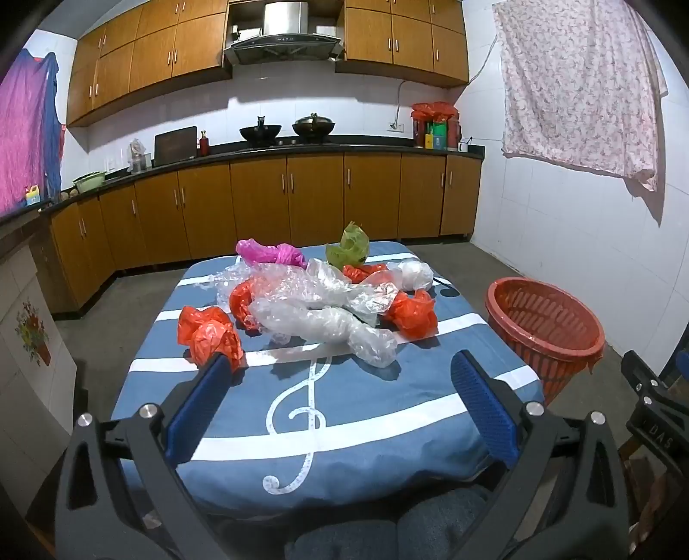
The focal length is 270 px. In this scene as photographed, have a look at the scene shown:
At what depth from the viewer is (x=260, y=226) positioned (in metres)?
1.699

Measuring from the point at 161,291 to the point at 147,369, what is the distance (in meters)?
1.477

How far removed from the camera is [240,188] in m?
1.551

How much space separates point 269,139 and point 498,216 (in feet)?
5.921

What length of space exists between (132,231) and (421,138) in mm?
2467

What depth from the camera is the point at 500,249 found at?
71.30 inches

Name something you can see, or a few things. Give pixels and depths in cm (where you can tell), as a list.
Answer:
- hood (283, 41)
- dark counter (330, 147): 155.5 cm

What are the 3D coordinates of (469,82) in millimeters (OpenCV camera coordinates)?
(1093, -1740, 1630)

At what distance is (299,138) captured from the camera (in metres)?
1.800

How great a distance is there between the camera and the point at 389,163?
168.9 centimetres

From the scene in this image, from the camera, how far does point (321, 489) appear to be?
0.175 metres

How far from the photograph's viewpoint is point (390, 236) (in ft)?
6.432

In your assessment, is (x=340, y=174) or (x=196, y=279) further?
(x=340, y=174)

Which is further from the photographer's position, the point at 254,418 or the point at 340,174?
the point at 340,174

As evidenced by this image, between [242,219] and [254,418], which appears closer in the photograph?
[254,418]

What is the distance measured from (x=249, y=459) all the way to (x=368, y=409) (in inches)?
5.10

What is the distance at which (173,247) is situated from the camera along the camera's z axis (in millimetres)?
1594

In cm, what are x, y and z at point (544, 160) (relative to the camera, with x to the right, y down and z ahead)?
(127.5, -77.2, 119.1)
